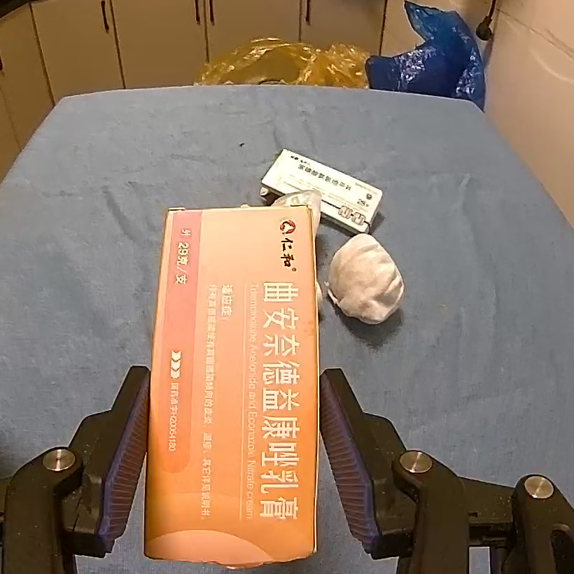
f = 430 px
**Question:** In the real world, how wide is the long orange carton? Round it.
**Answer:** Approximately 4 centimetres

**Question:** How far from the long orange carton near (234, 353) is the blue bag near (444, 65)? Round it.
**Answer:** Approximately 94 centimetres

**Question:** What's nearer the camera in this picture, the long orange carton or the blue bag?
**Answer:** The long orange carton

